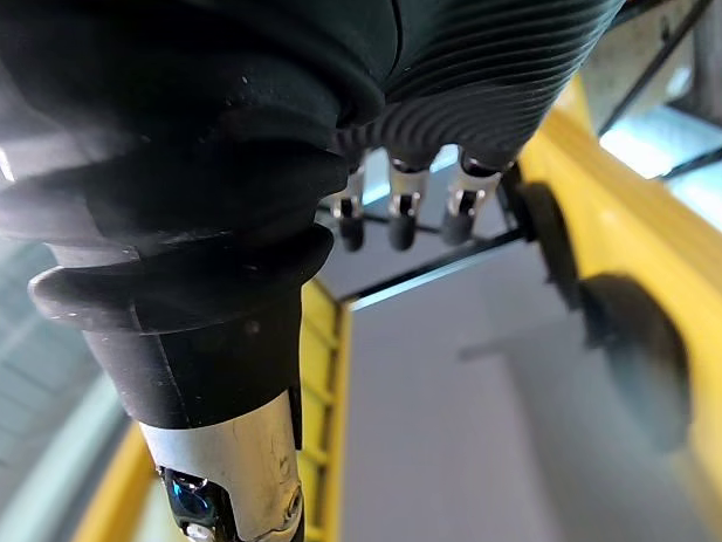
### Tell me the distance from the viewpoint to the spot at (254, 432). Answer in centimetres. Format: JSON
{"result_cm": 6.9}

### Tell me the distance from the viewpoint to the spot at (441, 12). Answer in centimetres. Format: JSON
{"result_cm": 6.9}

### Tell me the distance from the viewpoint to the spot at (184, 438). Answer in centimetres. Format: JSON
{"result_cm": 6.5}

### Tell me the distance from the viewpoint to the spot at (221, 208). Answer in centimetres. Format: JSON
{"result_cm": 5.1}

